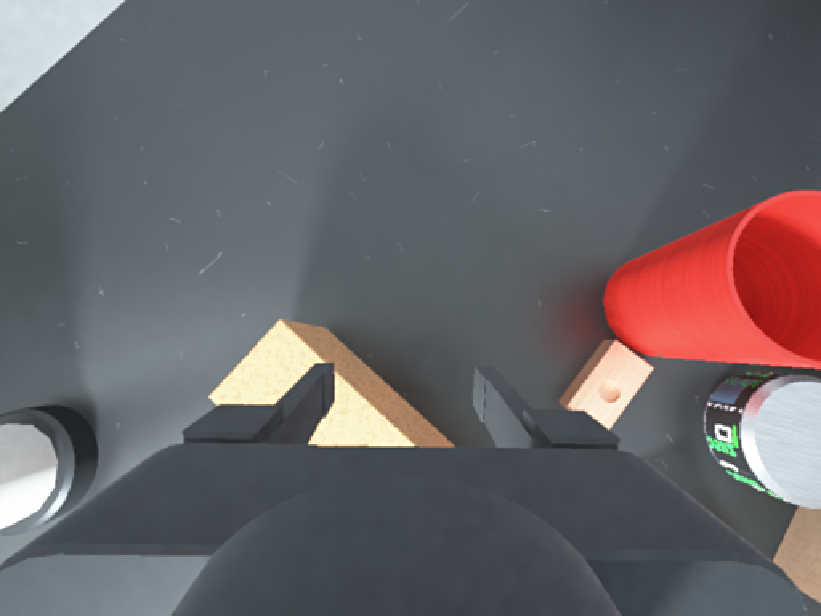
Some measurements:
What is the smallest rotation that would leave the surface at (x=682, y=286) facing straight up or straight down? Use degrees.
88
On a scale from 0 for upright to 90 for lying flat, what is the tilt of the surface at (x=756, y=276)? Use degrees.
2
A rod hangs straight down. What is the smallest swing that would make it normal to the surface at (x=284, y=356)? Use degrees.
0
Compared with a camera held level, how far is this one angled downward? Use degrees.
83
